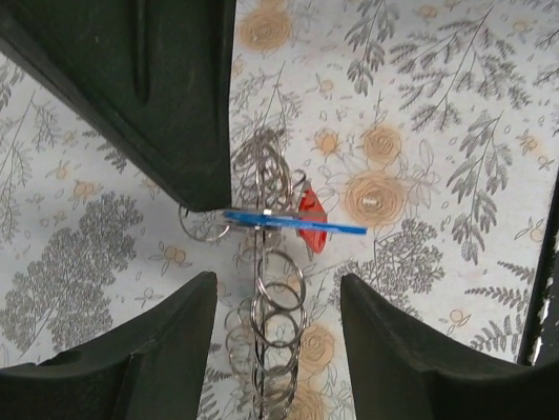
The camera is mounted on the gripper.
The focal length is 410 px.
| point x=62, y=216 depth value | 12.4 inches |
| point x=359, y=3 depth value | 13.2 inches |
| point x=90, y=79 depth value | 3.8 inches |
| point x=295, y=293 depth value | 10.4 inches |
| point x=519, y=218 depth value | 10.1 inches |
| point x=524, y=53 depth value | 11.7 inches |
